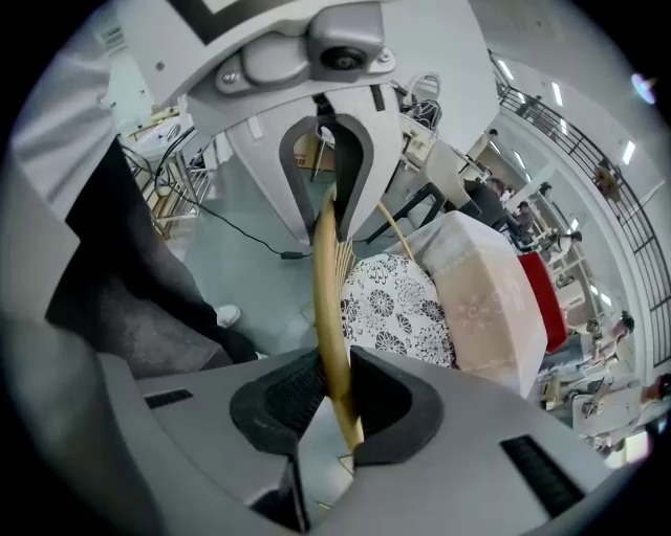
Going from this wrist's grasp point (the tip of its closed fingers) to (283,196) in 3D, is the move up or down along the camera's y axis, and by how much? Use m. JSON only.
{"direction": "up", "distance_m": 0.100}

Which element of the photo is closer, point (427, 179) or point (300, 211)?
point (300, 211)

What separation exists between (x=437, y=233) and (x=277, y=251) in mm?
857

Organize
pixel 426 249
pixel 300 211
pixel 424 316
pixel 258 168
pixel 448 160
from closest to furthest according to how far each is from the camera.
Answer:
pixel 258 168
pixel 300 211
pixel 424 316
pixel 426 249
pixel 448 160

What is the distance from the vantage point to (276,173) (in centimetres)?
8.2

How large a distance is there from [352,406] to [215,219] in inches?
49.79

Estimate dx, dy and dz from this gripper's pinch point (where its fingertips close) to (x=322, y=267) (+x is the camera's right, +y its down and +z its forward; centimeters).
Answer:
(-0.4, -5.4, 0.4)

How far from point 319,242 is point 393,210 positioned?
1.706 meters

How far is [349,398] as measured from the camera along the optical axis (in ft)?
0.271

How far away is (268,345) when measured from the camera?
0.688 m

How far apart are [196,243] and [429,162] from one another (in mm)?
1417

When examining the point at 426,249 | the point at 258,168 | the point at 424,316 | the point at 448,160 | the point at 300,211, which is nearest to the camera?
the point at 258,168

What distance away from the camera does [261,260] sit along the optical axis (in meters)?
0.882

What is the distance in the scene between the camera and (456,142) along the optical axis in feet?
6.487

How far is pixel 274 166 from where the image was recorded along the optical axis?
79mm

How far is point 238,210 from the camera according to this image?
3.254ft

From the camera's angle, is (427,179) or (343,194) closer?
(343,194)

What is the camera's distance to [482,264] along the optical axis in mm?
361

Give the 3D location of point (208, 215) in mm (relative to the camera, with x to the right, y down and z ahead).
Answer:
(-921, -380, 898)

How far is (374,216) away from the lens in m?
1.361

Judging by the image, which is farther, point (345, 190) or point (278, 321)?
point (278, 321)

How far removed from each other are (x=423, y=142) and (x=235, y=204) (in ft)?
7.849

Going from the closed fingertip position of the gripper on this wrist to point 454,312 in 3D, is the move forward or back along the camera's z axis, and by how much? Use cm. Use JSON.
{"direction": "forward", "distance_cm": 33.8}

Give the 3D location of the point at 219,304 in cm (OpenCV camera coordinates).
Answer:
(-61.4, 18.3, 69.3)

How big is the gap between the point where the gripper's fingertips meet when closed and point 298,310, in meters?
0.763

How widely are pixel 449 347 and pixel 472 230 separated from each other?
1.269 feet

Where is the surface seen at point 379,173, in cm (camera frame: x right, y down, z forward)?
(2.7, -6.4, 9.5)
